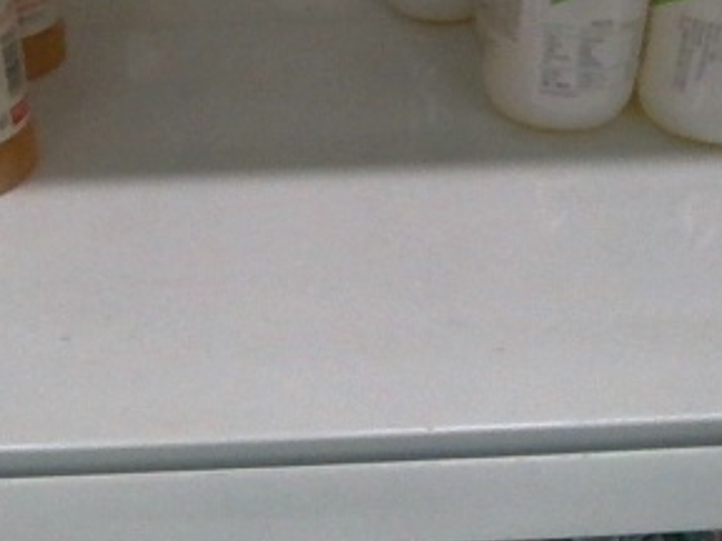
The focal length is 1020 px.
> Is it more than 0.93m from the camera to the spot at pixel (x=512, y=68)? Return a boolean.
false
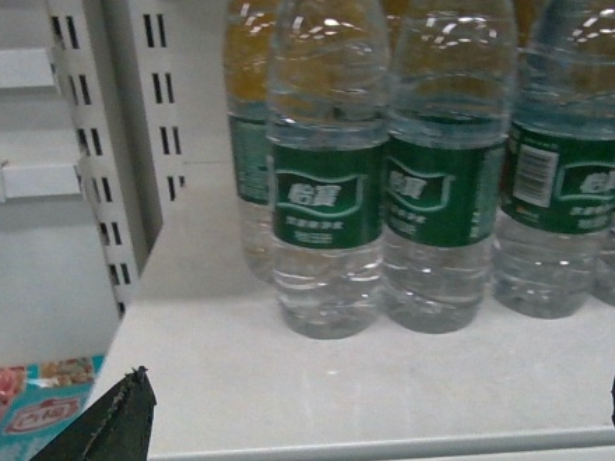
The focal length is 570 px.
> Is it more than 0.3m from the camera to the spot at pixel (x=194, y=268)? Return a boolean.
true
